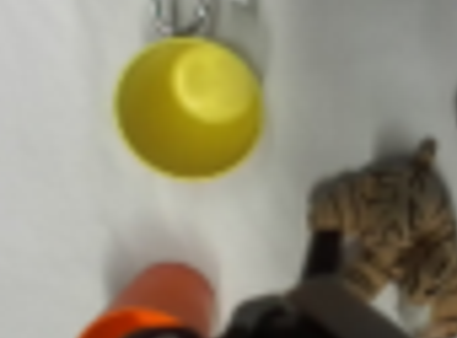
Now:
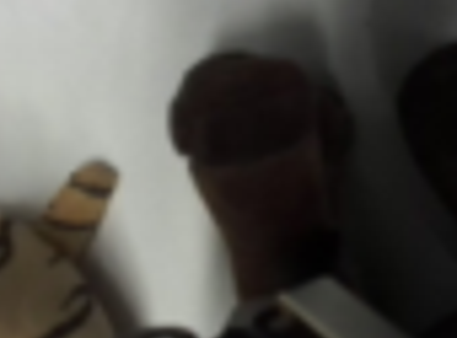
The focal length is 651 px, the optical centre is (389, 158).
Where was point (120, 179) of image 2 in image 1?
[438, 145]
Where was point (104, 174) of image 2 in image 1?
[432, 143]
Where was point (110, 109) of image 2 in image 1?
[432, 117]
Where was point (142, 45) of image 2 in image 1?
[443, 91]
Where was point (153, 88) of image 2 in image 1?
[448, 107]
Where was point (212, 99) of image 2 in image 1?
out of view
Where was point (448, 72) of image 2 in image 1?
out of view
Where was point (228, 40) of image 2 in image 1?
out of view
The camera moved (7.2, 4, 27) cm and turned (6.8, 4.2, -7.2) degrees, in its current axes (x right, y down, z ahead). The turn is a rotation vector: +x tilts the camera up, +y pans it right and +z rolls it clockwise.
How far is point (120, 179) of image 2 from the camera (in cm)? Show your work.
In image 1: (438, 145)
Lens distortion: small
With the camera's turn undone = (438, 145) rotated by (-6.8, -4.2, 7.2) degrees = (387, 226)
Parallax in x = 387 - 120 = 267 px
Pixels from centre = 387 - 389 = -2 px
Depth = (focal length · move right - pixels from centre · move ahead) / parallax = (651 · 7.2 - (-2) · 27) / 267 = (4687.2 - (-54)) / 267 = 4741.2 / 267 = 17.8 cm
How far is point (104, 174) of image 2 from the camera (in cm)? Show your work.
In image 1: (432, 143)
Lens distortion: small
With the camera's turn undone = (432, 143) rotated by (-6.8, -4.2, 7.2) degrees = (381, 223)
Parallax in x = 381 - 104 = 277 px
Pixels from centre = 381 - 389 = -8 px
Depth = (focal length · move right - pixels from centre · move ahead) / parallax = (651 · 7.2 - (-8) · 27) / 277 = (4687.2 - (-216)) / 277 = 4903.2 / 277 = 17.7 cm
